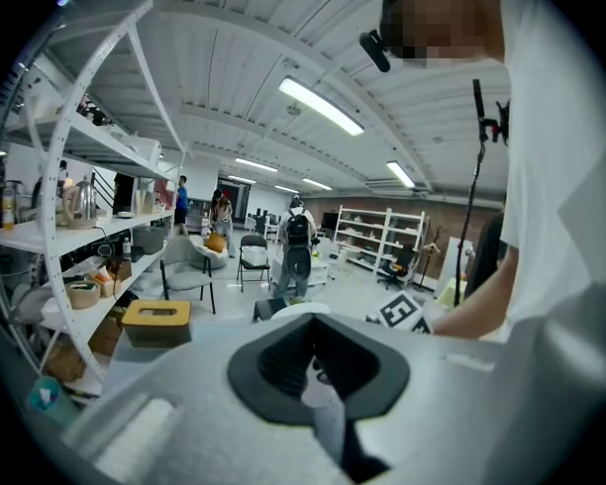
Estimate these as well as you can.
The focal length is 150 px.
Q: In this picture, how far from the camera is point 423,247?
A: 324 cm
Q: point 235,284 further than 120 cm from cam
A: yes
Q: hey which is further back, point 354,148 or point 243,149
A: point 243,149
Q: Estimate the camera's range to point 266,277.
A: 272 cm
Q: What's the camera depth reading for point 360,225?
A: 492 cm
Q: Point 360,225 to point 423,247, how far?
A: 216 cm
